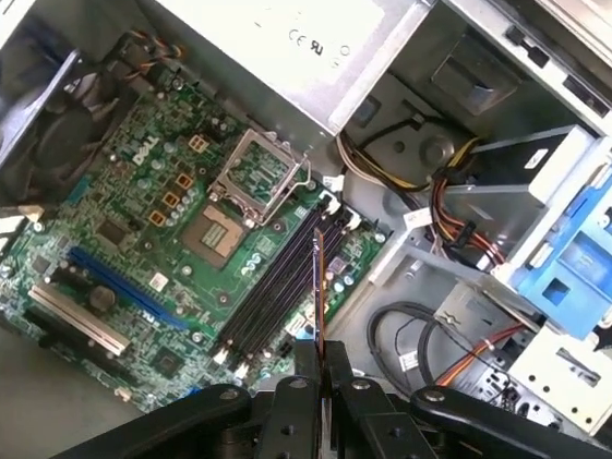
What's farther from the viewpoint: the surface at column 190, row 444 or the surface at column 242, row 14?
the surface at column 242, row 14
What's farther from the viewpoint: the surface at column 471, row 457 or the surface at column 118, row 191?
the surface at column 118, row 191
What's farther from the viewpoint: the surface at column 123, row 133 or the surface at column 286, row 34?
the surface at column 123, row 133
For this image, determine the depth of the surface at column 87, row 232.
34.2cm
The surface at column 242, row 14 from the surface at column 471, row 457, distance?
19.7cm
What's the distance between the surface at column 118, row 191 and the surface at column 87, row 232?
4.2cm
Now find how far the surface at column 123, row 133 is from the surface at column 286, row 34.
19.1cm
